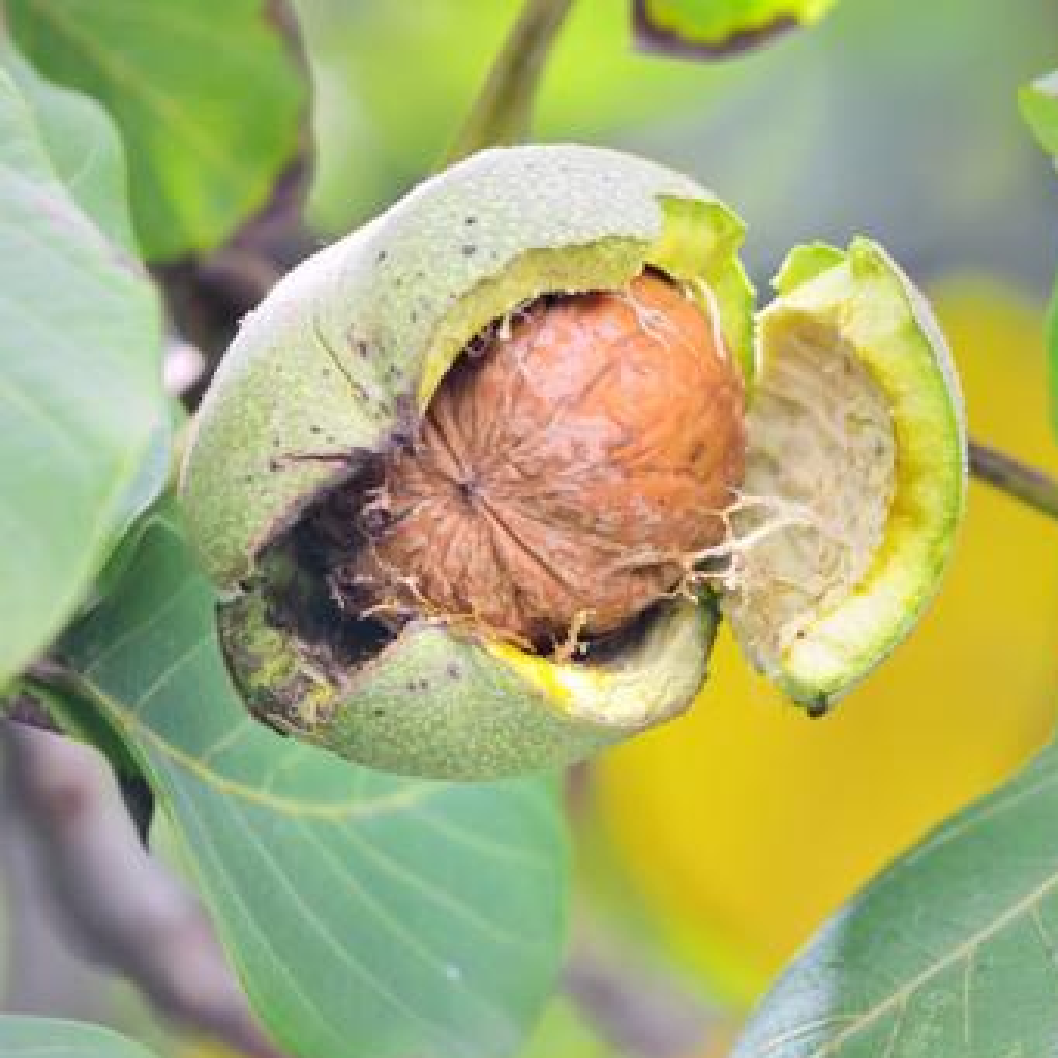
Query: Can you tell how far the walnut at (560,473) is from the camera? Use m. Just the number.
Result: 0.341
Query: what depth is the green husk shell at (380,389) at
Use m. Just the number.
Result: 0.330
Query: How long is the walnut at (560,473) at its longest point? Use m. Just the number.
Result: 0.036
Query: To grasp the green husk shell at (380,389), what opening width is needed? Use m. Just the number.
Result: 0.050
